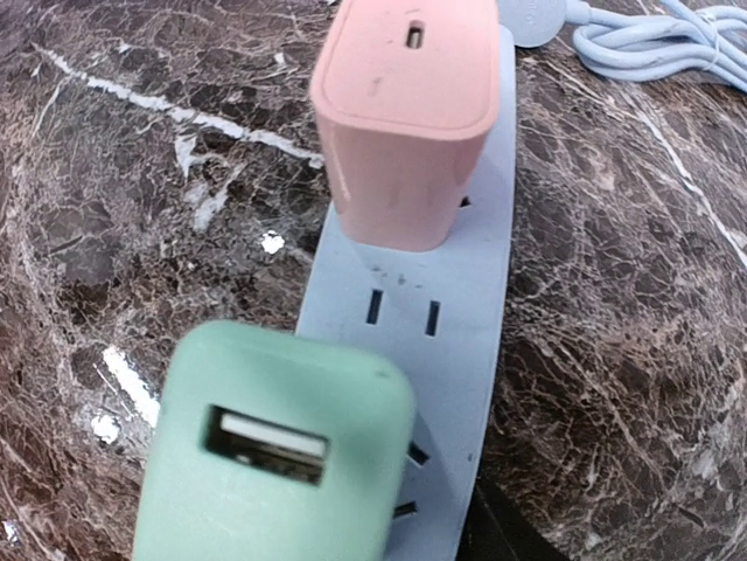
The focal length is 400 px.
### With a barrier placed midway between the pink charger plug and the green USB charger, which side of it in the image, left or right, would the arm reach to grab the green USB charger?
left

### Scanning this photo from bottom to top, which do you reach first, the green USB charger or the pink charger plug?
the green USB charger

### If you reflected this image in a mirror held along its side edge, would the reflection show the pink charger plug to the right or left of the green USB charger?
left

